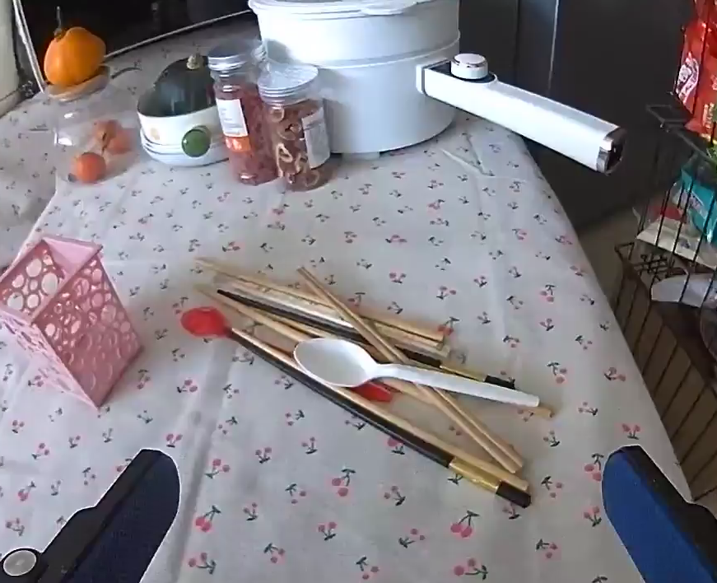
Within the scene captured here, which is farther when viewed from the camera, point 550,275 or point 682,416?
point 682,416

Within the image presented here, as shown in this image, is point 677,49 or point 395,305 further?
point 677,49

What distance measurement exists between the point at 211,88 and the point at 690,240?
0.541 meters

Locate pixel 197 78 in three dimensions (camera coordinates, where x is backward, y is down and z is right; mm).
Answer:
(-532, -246, -188)

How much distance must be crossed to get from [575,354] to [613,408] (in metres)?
0.051

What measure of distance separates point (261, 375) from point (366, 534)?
0.459 feet

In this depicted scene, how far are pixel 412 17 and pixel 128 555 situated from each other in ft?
1.555

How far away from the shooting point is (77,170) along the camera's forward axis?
0.565 m

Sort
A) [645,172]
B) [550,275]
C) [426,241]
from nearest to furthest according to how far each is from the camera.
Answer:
[550,275]
[426,241]
[645,172]

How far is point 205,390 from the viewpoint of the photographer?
345mm

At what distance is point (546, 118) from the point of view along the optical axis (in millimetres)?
387

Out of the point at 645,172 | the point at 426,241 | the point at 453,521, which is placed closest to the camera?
the point at 453,521

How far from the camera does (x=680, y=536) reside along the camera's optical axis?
0.220ft

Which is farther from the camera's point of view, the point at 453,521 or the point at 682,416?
the point at 682,416

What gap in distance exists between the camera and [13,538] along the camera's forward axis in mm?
259

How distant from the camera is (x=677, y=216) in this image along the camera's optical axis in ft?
1.629

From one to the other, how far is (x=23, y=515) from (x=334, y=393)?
24.5cm

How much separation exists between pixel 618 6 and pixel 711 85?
35.3 centimetres

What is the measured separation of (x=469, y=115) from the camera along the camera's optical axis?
59.9cm

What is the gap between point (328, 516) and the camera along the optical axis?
0.887 ft

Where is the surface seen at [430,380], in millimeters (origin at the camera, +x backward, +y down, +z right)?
(-314, 56, 45)

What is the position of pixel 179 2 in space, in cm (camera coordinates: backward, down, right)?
(-61.9, -42.0, -26.7)

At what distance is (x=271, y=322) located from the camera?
38.2cm
